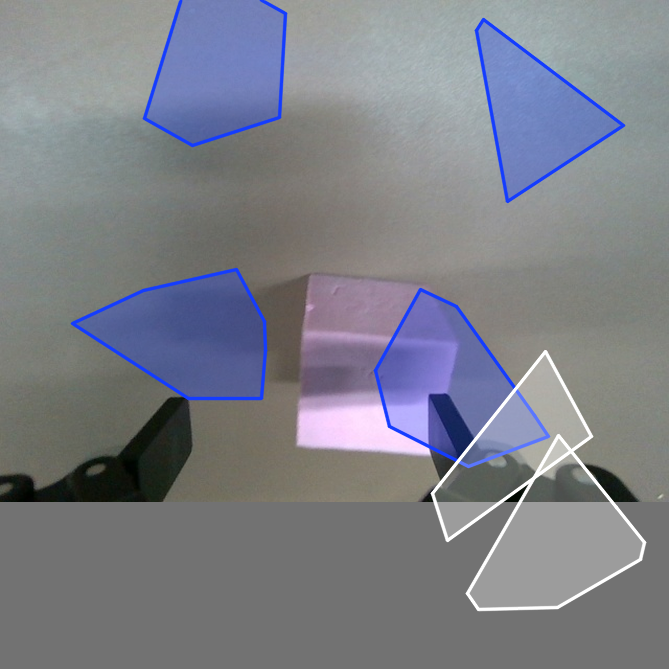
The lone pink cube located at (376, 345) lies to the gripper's right.
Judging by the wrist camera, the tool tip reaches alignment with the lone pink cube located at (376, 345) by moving up.
